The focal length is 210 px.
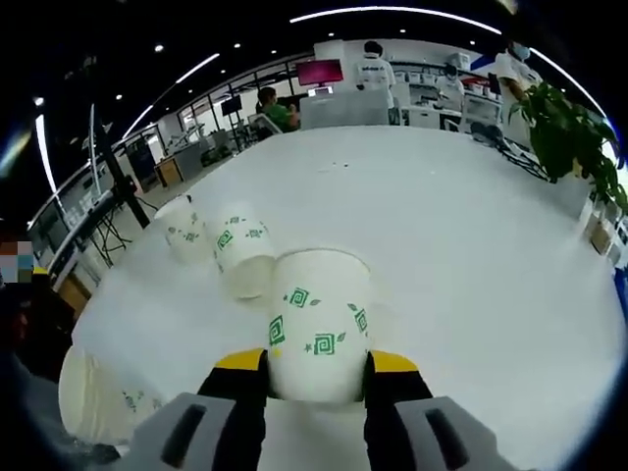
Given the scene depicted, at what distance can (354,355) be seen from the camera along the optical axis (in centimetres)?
9.0

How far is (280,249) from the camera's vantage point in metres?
0.244

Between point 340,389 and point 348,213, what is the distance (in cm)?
23.0

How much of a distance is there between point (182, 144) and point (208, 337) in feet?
17.778

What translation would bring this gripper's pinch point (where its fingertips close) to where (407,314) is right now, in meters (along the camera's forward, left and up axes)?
(0.026, -0.065, 0.004)

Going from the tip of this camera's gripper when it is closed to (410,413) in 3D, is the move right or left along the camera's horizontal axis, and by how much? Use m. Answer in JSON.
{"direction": "right", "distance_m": 0.019}

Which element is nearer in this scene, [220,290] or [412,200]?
[220,290]

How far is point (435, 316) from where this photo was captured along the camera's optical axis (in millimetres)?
145

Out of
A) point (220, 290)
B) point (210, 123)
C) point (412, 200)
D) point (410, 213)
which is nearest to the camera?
point (220, 290)

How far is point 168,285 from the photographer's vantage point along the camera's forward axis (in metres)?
0.234

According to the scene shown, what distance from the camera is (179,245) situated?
0.747 ft

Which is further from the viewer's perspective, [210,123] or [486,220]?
[210,123]

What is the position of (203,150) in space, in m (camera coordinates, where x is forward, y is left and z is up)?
(4.030, 2.700, 2.472)

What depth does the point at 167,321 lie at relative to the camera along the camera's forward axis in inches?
7.35

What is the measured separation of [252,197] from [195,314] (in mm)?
255

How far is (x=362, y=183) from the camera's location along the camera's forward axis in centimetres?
34.1

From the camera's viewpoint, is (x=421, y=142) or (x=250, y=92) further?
(x=250, y=92)

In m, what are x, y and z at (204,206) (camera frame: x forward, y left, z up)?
(0.405, 0.246, 0.103)

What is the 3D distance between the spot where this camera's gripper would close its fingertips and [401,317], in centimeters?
6.4

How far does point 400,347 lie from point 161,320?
256 mm

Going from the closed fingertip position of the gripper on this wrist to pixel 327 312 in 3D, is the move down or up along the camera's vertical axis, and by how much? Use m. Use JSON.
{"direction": "up", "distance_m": 0.026}

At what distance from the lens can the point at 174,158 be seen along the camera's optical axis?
3.397 m

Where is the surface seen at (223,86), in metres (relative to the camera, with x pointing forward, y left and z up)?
(3.709, 2.418, 4.365)

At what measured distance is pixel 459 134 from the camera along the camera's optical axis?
62.7 centimetres

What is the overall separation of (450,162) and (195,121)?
5.977 meters

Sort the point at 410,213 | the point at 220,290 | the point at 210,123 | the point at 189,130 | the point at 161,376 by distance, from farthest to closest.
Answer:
the point at 210,123, the point at 189,130, the point at 410,213, the point at 220,290, the point at 161,376

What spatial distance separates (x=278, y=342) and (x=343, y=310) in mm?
37
